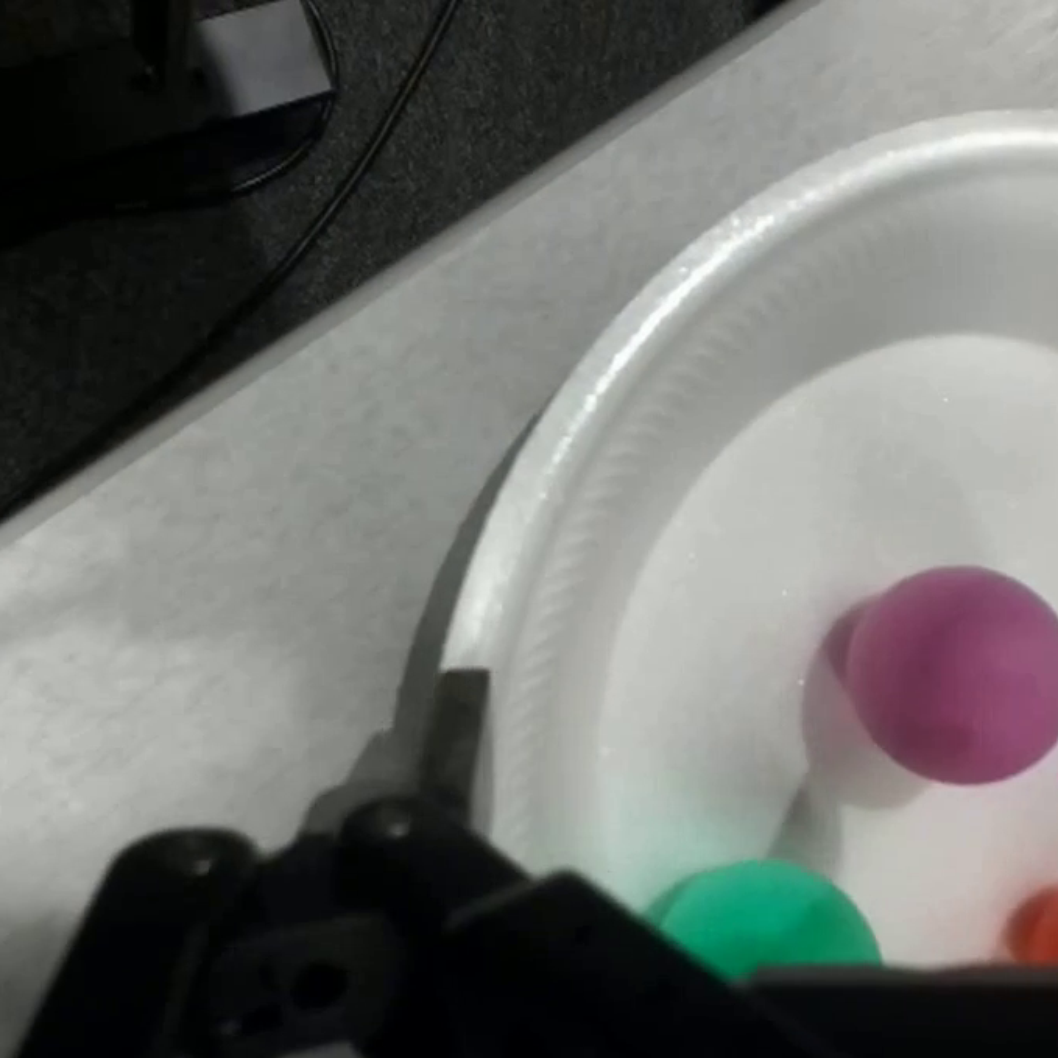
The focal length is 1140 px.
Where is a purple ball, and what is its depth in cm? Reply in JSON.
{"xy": [963, 656], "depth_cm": 18.7}
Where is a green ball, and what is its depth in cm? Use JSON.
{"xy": [754, 913], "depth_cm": 19.4}
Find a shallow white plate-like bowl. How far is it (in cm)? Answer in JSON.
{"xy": [1012, 356], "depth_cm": 21.9}
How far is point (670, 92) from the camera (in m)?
0.202
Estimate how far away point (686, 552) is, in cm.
20.6
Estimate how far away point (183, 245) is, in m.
0.929
